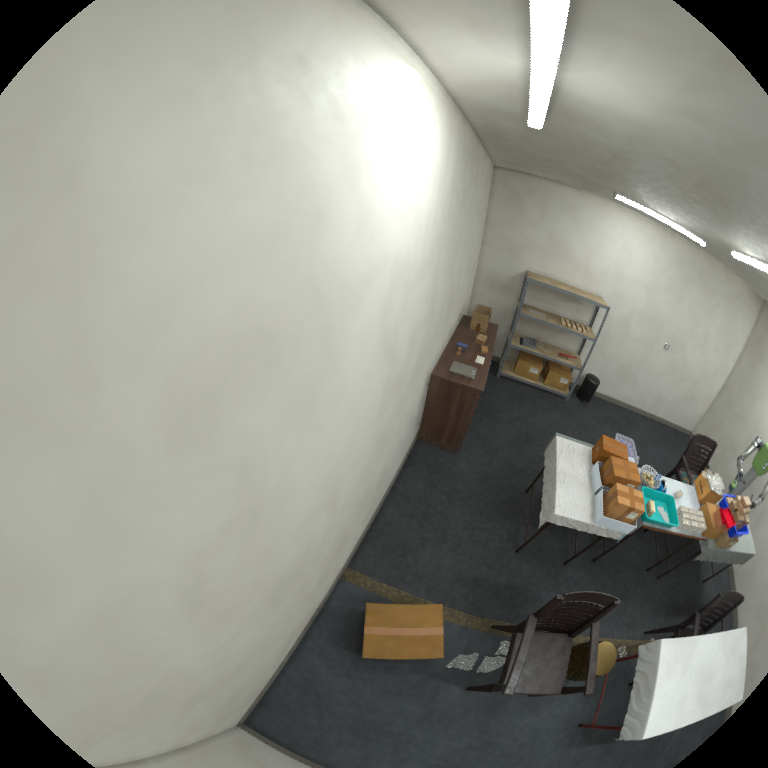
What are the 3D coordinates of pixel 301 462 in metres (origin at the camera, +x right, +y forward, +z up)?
(-0.235, 0.781, -0.223)

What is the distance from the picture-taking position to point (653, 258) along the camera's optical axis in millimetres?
2255

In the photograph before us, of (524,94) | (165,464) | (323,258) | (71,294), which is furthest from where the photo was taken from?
(524,94)

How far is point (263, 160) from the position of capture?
0.33m

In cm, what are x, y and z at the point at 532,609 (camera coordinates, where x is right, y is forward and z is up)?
(110.5, 149.3, -167.8)

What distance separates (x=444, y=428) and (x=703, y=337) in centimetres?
415.0

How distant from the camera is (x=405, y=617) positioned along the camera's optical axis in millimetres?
1303

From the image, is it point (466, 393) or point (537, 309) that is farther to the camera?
point (537, 309)

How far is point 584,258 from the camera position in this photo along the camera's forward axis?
9.069 ft

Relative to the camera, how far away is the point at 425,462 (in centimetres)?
261.5

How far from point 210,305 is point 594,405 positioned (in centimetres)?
454.6

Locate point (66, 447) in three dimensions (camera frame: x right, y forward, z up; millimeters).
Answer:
(-374, 186, -75)

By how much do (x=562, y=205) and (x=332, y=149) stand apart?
348.7 centimetres

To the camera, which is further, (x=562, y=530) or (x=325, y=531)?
(x=562, y=530)

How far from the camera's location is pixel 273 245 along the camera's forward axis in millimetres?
434

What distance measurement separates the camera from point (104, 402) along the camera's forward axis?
0.773 ft

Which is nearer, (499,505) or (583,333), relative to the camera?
(499,505)

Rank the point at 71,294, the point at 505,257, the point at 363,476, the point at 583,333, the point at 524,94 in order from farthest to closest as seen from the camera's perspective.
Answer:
the point at 505,257 → the point at 583,333 → the point at 363,476 → the point at 524,94 → the point at 71,294

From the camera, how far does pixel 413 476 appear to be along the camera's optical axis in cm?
248.4

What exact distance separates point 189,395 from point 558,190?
12.841 ft

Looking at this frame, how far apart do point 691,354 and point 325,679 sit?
18.103 feet

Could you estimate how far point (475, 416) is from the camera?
10.330 ft

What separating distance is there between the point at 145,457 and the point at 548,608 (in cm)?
166.6
